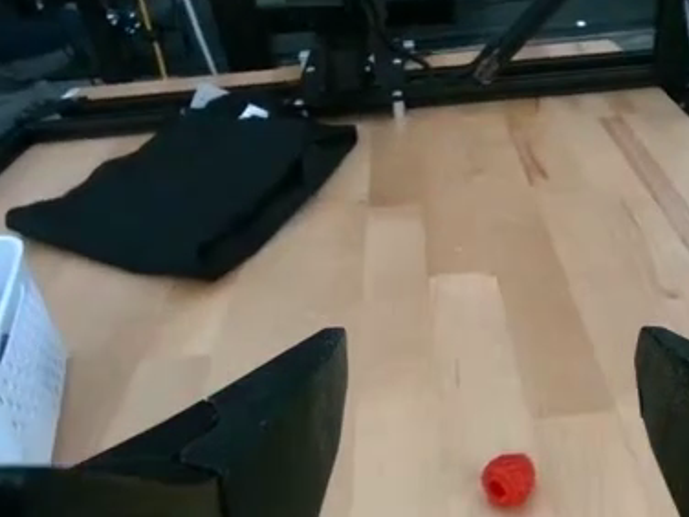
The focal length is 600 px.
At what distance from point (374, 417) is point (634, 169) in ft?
1.10

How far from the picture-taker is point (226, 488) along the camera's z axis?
65mm

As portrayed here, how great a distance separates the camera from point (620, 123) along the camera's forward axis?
0.56 meters

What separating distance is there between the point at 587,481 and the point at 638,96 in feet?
1.61

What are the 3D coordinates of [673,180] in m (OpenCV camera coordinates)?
(0.280, -0.067, 0.470)

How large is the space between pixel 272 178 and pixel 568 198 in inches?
9.93

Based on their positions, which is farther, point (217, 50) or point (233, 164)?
point (217, 50)

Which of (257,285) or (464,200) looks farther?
(464,200)

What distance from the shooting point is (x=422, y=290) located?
0.41m

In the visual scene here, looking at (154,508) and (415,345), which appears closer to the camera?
(154,508)

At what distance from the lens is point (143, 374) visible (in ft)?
1.26

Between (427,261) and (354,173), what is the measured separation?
157 millimetres

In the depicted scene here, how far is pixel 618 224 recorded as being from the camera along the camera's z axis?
0.43m

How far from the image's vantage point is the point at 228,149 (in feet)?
1.90

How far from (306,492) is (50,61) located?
128.91 inches

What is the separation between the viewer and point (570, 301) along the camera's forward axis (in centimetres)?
37.3

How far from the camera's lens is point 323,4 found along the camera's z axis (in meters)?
0.59

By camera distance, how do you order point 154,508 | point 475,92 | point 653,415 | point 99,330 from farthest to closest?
1. point 475,92
2. point 99,330
3. point 653,415
4. point 154,508

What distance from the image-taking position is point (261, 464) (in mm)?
74

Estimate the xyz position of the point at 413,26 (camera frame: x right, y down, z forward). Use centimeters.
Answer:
(10.5, -35.1, 88.9)

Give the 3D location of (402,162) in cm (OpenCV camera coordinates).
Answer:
(5.6, -9.1, 56.2)

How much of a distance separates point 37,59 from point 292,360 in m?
3.28

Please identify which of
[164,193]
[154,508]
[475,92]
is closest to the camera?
[154,508]
